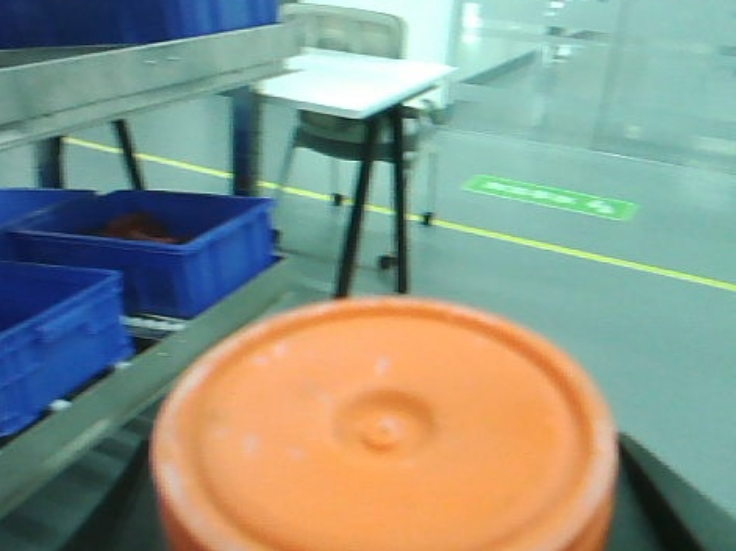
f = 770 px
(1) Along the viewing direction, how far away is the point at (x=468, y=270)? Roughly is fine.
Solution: I'd estimate 12 ft.
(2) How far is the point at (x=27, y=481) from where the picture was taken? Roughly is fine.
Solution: Close to 4 ft.
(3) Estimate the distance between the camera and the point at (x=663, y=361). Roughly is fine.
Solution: I'd say 10 ft.
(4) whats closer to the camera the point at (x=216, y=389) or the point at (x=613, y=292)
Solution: That's the point at (x=216, y=389).
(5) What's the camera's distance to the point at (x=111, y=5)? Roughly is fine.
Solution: That's 5 ft.
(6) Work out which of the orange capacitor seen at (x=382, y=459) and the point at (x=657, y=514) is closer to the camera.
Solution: The orange capacitor seen at (x=382, y=459) is closest.
